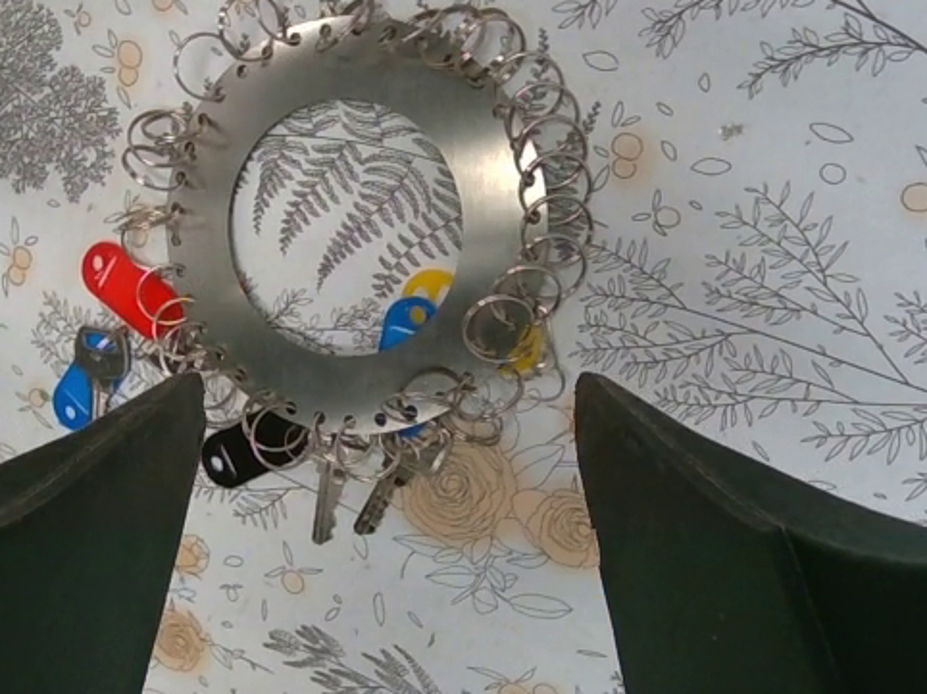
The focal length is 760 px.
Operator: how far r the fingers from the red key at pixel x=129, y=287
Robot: Something like 6.8 inches.
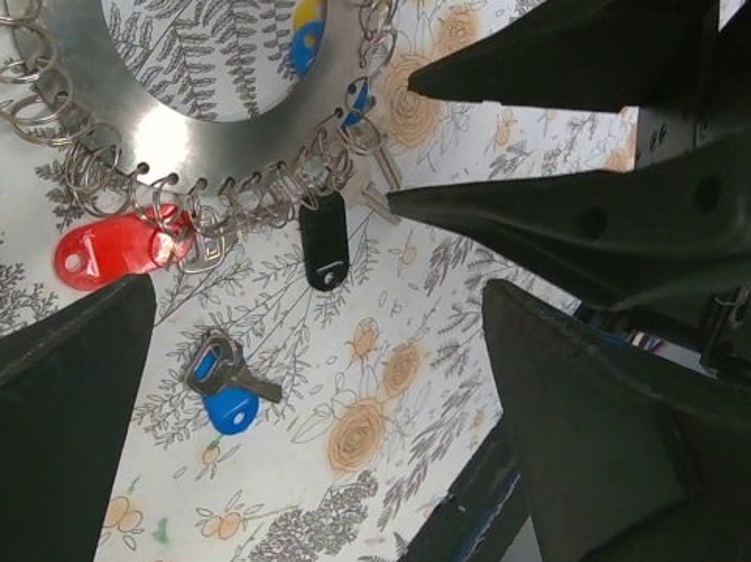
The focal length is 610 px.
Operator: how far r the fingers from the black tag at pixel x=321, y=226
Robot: Something like 4.5 inches.
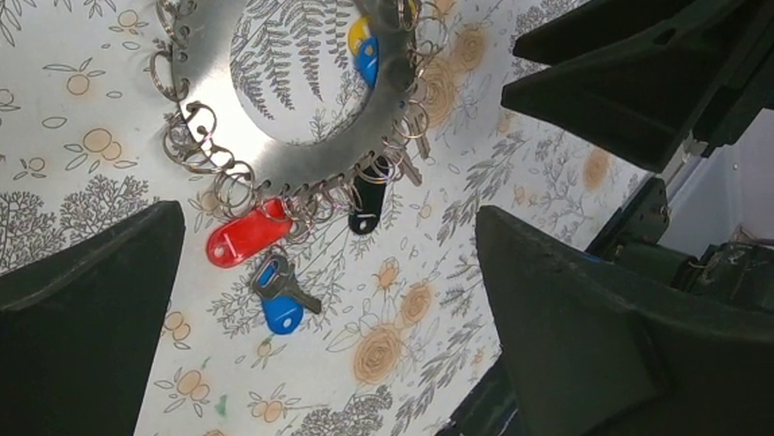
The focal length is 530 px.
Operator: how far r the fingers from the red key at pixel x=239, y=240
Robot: Something like 5.0 inches.
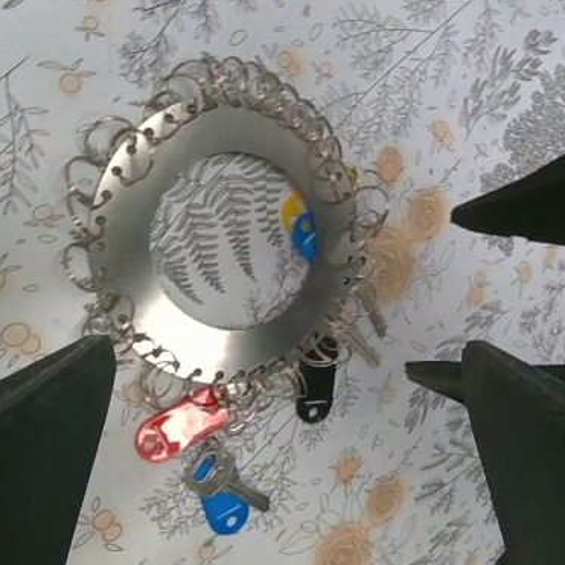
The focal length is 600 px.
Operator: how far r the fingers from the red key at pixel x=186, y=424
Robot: Something like 6.1 inches.
